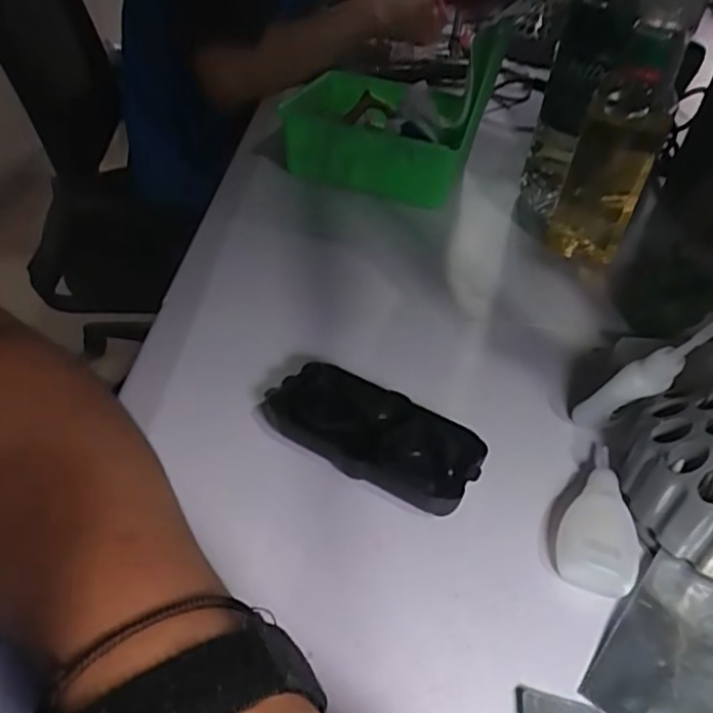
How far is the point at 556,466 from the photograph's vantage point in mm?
347

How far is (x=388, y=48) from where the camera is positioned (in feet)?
3.23

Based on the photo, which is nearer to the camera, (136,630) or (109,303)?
(136,630)

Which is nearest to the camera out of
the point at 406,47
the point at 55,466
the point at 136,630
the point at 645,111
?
the point at 136,630

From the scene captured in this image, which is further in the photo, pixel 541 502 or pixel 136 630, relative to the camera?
pixel 541 502

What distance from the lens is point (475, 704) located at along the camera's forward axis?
0.25 m

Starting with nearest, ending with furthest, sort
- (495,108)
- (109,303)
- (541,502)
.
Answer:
(541,502) < (495,108) < (109,303)

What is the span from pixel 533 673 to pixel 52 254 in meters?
0.99

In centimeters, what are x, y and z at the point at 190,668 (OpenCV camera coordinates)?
(-4.3, 8.0, 15.7)

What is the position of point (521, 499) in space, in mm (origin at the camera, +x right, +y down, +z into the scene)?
(88, 76, 327)

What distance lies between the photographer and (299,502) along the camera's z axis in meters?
0.31

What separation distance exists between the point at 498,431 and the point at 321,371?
115mm

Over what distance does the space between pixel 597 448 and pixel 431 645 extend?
0.534 feet

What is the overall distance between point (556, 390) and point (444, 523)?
138 millimetres

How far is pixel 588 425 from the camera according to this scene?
14.61 inches

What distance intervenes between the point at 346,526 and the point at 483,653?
82 mm

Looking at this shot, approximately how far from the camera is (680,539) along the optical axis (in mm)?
292

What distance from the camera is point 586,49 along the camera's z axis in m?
0.50

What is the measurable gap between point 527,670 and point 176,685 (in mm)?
165

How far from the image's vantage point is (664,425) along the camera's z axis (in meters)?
0.31

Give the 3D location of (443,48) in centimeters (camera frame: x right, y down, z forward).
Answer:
(14.4, -51.2, 102.2)

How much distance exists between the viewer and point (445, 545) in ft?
0.98

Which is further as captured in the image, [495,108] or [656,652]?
[495,108]
